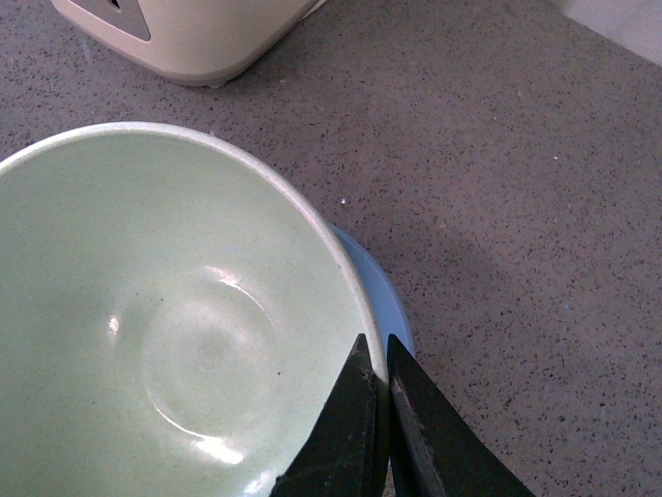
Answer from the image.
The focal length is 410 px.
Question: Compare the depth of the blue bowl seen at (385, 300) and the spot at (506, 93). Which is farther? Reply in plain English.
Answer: Between the blue bowl seen at (385, 300) and the spot at (506, 93), the one lying at greater depth is the spot at (506, 93).

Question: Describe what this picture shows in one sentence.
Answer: A black gripper is at the rim of a large pale green bowl, with a blue round-edged object partly hidden behind it and part of a beige object at the top, on a speckled grey surface.

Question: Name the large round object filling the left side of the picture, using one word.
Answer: Bowl

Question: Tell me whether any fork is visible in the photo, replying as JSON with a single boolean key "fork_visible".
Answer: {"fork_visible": false}

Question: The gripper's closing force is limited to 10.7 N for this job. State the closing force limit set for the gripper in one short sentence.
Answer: The closing force limit is 10.7 N.

